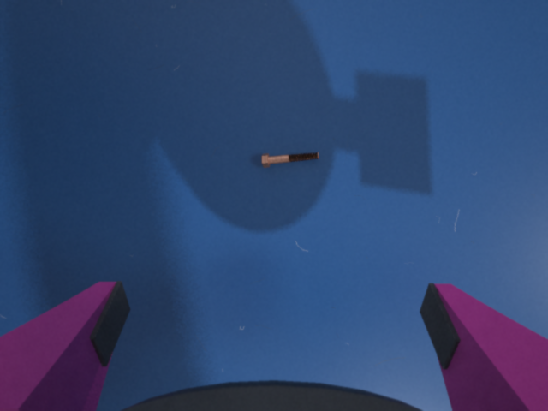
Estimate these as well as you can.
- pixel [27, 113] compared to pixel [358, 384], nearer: pixel [358, 384]
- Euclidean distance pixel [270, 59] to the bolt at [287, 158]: 54 mm
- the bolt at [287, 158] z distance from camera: 183 mm
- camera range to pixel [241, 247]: 189 mm
